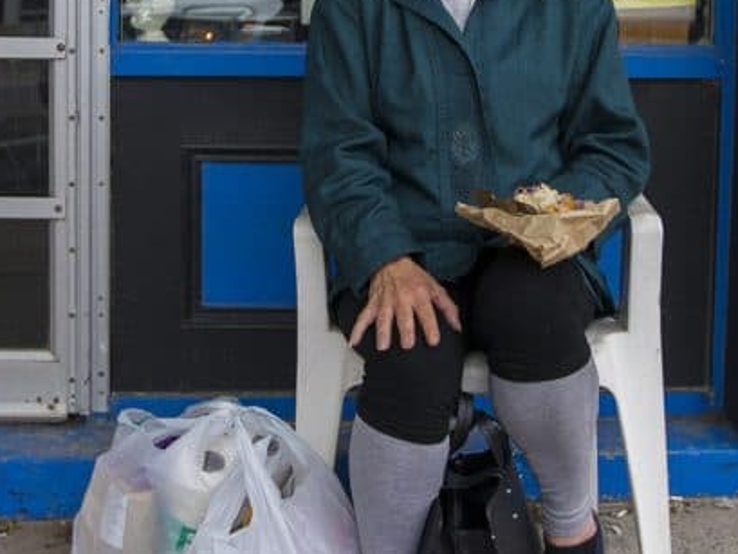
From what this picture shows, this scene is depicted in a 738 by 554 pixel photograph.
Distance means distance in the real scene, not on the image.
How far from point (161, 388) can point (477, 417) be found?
1.03 meters

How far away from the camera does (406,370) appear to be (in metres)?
2.57

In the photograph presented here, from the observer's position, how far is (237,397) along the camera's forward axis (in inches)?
141

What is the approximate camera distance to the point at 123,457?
9.53 ft

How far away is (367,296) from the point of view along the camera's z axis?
267 cm

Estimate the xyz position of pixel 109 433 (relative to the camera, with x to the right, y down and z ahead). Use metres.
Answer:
(-0.58, 0.35, 3.50)

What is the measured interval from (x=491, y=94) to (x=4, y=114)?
1293 millimetres

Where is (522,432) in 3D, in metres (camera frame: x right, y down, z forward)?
(0.27, 0.27, 2.65)

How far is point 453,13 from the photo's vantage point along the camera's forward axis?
9.36 ft

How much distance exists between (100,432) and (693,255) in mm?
1429

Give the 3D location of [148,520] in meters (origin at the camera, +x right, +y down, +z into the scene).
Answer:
(-0.40, 0.45, 2.86)

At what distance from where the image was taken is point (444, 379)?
2590 millimetres

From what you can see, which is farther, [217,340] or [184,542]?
[217,340]

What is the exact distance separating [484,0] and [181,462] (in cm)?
101

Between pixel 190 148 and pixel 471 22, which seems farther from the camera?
pixel 190 148

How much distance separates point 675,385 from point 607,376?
0.91 metres

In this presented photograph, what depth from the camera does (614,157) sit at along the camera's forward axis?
2802 millimetres

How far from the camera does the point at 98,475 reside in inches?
115

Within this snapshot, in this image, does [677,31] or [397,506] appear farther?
[677,31]

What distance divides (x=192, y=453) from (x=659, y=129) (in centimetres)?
140

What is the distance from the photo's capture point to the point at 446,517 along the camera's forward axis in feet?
8.69
